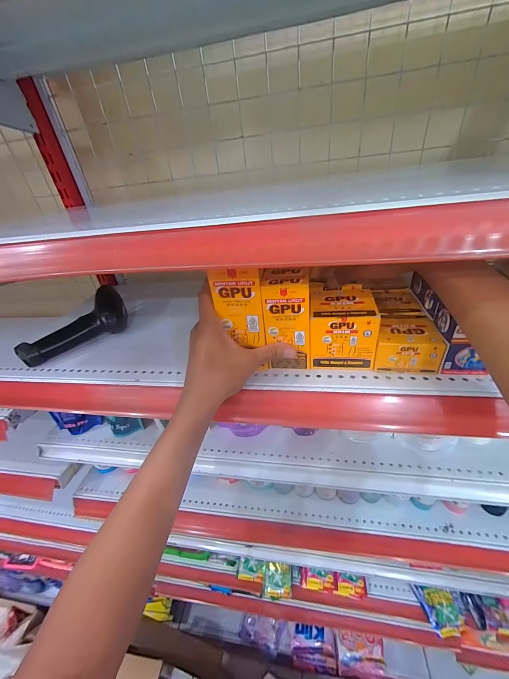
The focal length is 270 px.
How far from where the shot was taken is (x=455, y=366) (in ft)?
0.949

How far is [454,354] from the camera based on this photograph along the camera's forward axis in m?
0.282

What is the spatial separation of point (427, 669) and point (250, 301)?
1404 mm

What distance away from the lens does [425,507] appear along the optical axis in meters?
0.481

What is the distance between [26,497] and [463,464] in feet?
5.669

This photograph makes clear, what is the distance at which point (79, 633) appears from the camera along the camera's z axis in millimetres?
217

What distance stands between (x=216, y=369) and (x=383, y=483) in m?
0.304

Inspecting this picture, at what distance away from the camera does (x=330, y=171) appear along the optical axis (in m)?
0.494

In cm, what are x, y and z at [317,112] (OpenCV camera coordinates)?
(10.3, -37.2, 44.8)

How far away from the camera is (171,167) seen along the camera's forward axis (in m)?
0.531

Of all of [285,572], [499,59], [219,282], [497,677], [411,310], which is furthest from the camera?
[497,677]

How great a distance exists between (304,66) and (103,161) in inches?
15.97

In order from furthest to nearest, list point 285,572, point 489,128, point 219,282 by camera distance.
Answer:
point 285,572 > point 489,128 > point 219,282

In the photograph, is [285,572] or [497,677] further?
[497,677]

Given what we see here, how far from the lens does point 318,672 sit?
92.4 centimetres

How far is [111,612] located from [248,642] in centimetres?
118.3

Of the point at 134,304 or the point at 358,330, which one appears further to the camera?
the point at 134,304

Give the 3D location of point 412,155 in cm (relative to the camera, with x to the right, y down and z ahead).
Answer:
(26.8, -31.1, 46.0)

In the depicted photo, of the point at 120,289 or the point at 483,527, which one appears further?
the point at 120,289

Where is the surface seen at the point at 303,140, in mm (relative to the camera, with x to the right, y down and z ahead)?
(84, -345, 472)

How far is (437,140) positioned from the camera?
44.6 cm

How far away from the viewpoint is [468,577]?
1.758 ft

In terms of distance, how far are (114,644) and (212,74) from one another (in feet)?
2.367
